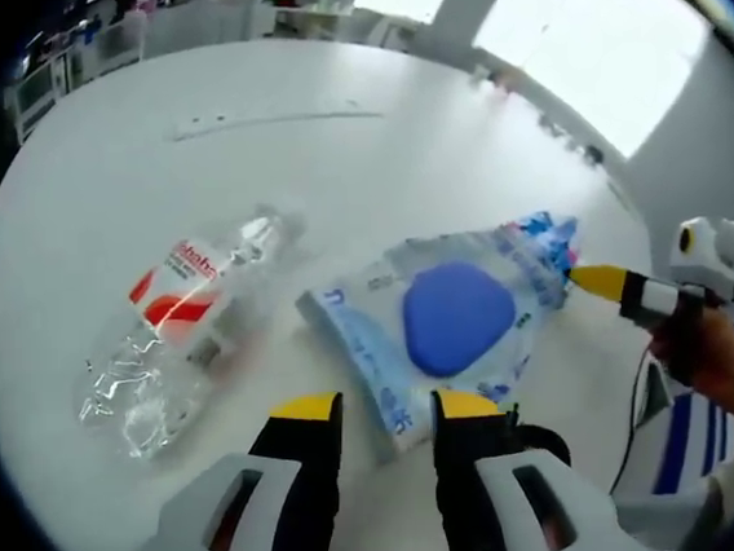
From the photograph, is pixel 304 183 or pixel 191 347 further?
pixel 304 183

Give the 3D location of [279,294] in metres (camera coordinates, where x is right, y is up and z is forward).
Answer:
(-0.056, -0.012, 0.171)

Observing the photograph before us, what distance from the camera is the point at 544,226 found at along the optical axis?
0.299m

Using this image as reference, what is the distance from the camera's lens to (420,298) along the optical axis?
18.4 centimetres

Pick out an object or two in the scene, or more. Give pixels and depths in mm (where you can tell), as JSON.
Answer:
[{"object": "long thin pale strip", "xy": [275, 119], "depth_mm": 285}, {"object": "crushed clear bottle", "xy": [178, 326]}, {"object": "pale blue wipes pack", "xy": [456, 320], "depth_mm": 183}, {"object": "white table", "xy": [328, 177], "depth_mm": 246}]

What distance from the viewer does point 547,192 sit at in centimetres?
40.9

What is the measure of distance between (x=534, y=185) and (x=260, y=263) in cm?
46.5

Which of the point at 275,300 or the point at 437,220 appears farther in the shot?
the point at 437,220

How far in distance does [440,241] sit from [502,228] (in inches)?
3.51

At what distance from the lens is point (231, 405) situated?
12.6 centimetres

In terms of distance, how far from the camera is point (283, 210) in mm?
162

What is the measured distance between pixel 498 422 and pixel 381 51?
1.072 meters

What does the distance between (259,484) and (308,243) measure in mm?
167

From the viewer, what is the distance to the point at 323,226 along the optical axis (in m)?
0.212

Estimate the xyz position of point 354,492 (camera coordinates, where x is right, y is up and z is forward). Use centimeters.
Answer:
(-0.8, -11.9, 11.7)

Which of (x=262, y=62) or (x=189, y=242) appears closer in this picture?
(x=189, y=242)

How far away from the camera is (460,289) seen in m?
0.199

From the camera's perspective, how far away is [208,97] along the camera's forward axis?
0.945 ft
